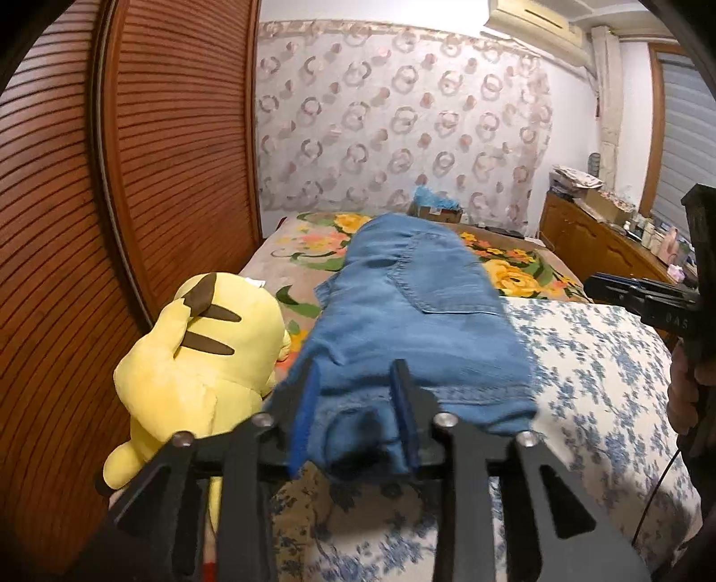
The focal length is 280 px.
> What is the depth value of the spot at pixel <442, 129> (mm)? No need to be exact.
About 1617 mm
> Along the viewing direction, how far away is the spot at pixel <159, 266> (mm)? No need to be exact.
About 531 mm
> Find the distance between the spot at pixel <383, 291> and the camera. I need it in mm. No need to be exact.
About 250 mm
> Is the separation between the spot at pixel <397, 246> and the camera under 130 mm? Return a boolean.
False
